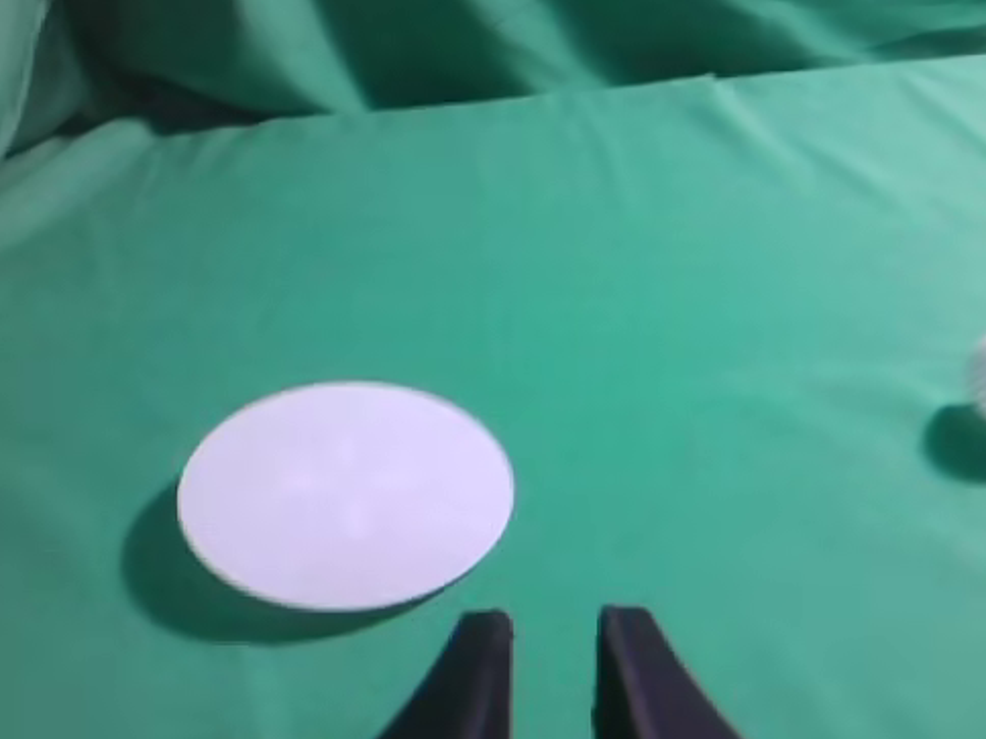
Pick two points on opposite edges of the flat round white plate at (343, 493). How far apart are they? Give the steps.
True size ≈ 11.8 cm
Edge pixels: (176, 497), (512, 497)
Size in pixels = 512 - 176 = 336 px
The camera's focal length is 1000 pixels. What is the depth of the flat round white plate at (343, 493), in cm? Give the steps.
Distance from the camera = focal length · true size / size in pixels = 1000 · 11.8 / 336 = 35.1 cm
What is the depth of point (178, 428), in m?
0.406
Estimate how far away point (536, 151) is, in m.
0.614
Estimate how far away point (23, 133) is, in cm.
62.2
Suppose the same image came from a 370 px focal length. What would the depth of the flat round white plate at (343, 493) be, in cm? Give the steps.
Distance from the camera = focal length · true size / size in pixels = 370 · 11.8 / 336 = 13.0 cm
